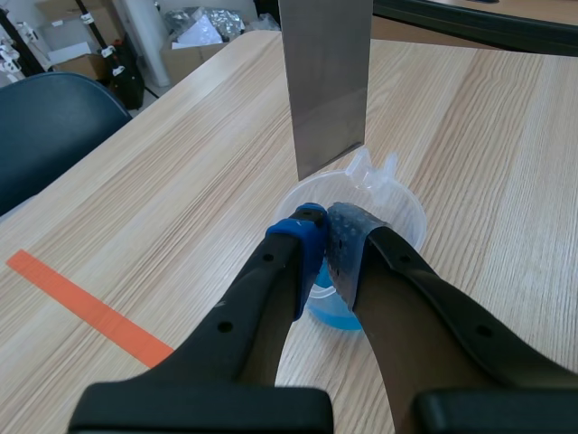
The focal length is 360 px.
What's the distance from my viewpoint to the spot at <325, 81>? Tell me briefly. Somewhere near 153 millimeters.
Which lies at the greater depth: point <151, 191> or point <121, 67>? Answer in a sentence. Point <121, 67> sits farther back.
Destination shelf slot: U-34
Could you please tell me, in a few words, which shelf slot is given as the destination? Slot U-34
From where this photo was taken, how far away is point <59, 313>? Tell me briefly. Around 309 millimeters.
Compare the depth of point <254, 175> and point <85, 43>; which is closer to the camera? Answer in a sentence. I'd say point <254, 175>.
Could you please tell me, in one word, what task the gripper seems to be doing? Grasping
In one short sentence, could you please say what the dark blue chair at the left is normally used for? It is normally used for sitting on.
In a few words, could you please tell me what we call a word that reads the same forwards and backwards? A palindrome
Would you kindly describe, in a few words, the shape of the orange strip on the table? A long, thin rectangle
